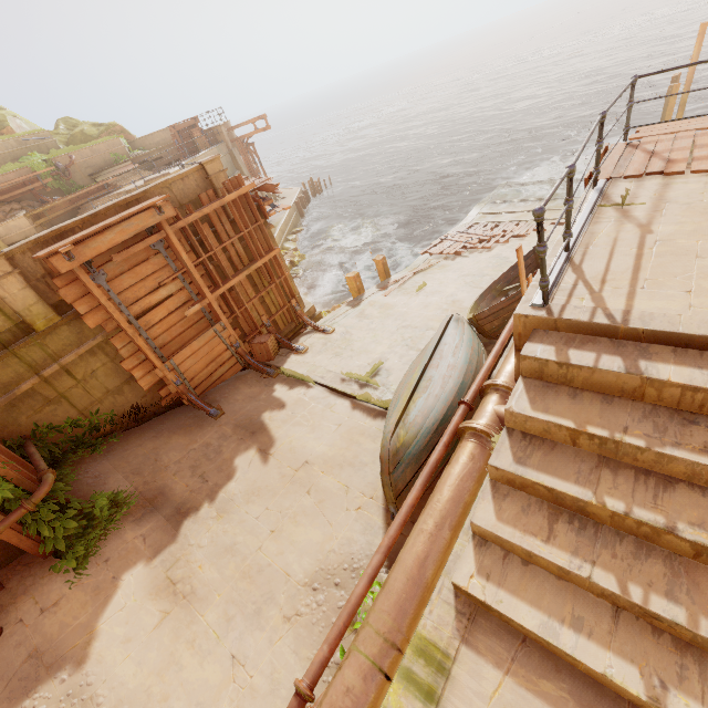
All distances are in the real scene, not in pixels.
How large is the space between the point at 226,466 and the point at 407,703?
5691mm

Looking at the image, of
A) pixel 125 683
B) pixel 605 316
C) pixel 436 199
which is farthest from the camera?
pixel 436 199

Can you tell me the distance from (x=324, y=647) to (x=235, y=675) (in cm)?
180

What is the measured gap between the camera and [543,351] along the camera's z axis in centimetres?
338

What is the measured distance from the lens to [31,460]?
21.5ft

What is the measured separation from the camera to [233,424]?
8.40 meters

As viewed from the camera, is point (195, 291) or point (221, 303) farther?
point (221, 303)

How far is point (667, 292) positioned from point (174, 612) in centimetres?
745

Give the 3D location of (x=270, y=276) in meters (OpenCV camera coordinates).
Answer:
(-2.59, -2.41, 10.96)

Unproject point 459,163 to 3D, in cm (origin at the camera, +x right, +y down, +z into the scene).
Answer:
(1010, -1824, 3384)

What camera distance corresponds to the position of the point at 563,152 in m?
27.7

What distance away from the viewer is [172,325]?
8.98 metres

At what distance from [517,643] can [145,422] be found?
29.0 feet

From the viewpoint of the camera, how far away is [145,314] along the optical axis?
333 inches

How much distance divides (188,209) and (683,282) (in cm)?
940

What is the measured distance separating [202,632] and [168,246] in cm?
785

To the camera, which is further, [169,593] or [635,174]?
[169,593]

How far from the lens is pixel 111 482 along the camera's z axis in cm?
727

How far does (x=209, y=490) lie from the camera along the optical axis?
276 inches

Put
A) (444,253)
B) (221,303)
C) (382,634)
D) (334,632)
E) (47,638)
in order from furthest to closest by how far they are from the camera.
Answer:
(444,253)
(221,303)
(47,638)
(334,632)
(382,634)

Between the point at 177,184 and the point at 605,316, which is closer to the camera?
the point at 605,316

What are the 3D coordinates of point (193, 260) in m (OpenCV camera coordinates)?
(-4.12, -2.40, 9.07)

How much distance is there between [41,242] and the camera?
6977 mm
